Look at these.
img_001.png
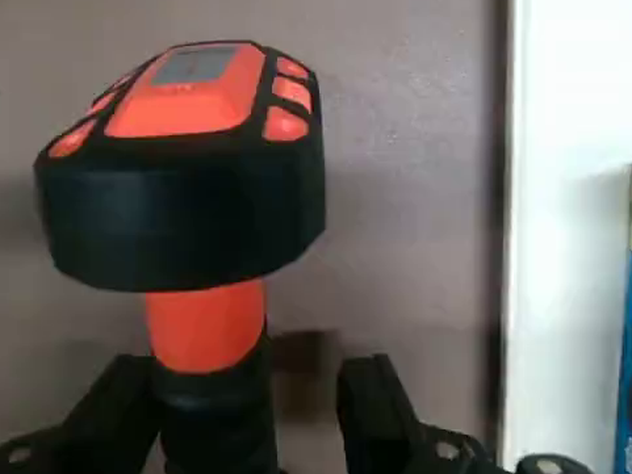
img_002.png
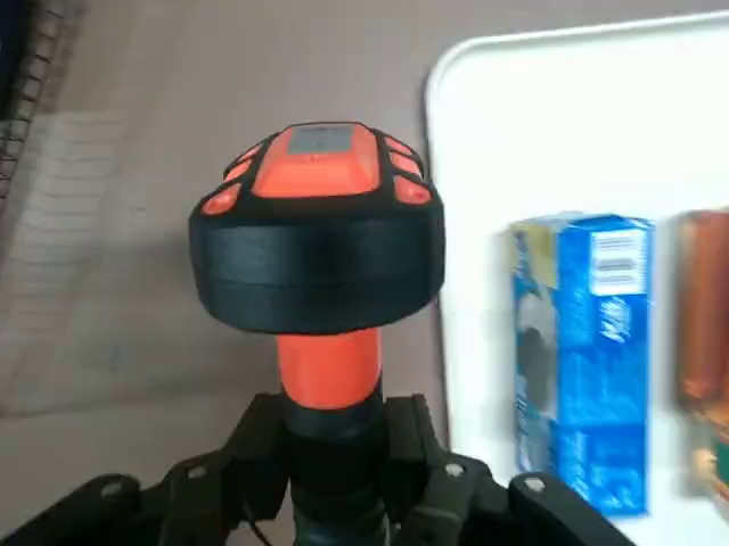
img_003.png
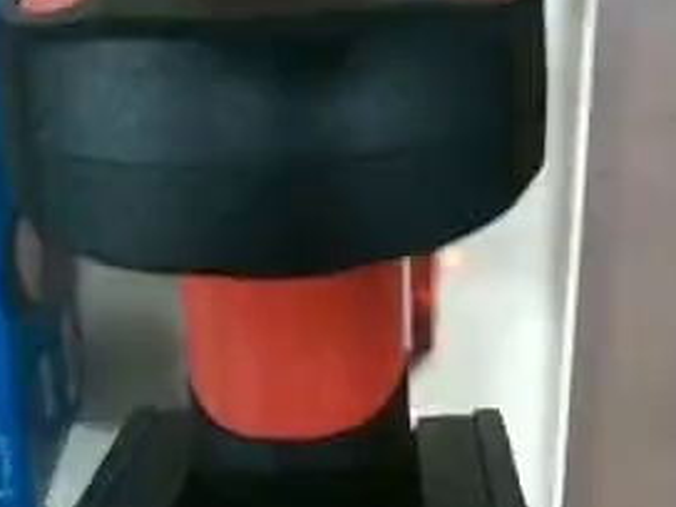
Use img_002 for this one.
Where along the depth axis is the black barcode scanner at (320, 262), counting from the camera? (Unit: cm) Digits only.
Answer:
8.0
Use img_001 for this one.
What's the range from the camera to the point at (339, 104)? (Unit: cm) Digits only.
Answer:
18.8
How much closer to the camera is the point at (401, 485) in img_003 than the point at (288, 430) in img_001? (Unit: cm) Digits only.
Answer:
8.7
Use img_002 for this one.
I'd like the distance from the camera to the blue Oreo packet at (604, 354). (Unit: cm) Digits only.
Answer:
24.0
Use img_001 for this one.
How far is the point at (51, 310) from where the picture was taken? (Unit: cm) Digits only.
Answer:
19.8
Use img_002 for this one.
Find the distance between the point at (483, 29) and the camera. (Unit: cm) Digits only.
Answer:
26.6
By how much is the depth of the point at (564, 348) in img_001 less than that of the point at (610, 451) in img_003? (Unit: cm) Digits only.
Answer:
13.5
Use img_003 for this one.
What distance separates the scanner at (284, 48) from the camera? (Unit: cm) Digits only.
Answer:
7.9
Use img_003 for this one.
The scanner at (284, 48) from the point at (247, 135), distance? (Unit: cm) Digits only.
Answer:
0.8
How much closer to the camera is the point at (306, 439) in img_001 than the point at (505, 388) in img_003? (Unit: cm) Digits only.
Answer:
11.9
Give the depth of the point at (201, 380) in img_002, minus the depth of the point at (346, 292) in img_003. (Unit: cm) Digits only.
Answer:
20.6
